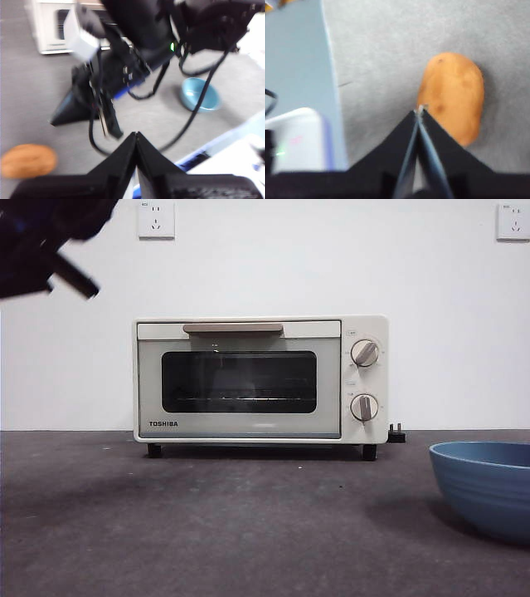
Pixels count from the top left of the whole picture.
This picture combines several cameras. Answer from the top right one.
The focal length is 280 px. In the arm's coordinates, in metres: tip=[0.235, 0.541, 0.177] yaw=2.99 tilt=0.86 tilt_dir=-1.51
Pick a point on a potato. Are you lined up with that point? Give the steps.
Potato: pixel (452, 95)
Where the gripper would land if it went straight down: (457, 160)
Gap right in the image: about 0.005 m
Gap up in the image: about 0.045 m
Image right, in the arm's axes = (cos(yaw), sin(yaw)) = (cos(2.99), sin(2.99)) = (-0.989, 0.151)
Image up, in the arm's axes = (-sin(yaw), cos(yaw)) = (-0.151, -0.989)
Move = gap right * image right + gap up * image up = 0.005 * (-0.989, 0.151) + 0.045 * (-0.151, -0.989) = (-0.012, -0.044) m
Goal = tip + move = (0.235, 0.541) + (-0.012, -0.044) = (0.223, 0.497) m
Length of the move = sqrt((-0.012)^2 + (-0.044)^2) = 0.046 m
Lined up (within 0.02 m)? 0.046 >= 0.02, so no
